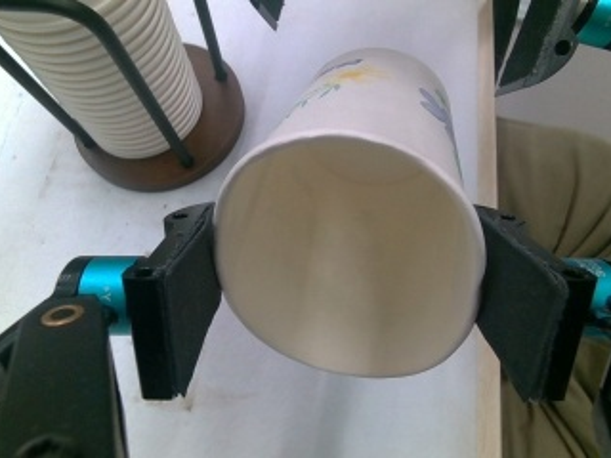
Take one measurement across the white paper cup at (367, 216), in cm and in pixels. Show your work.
Real span ≈ 5.5 cm
Edges: (216, 256), (463, 191)
Apparent span = √((463 − 216)² + (256 − 191)²) = 255 px
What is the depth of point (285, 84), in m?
0.28
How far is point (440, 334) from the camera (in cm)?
9.3
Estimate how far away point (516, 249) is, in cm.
7.6
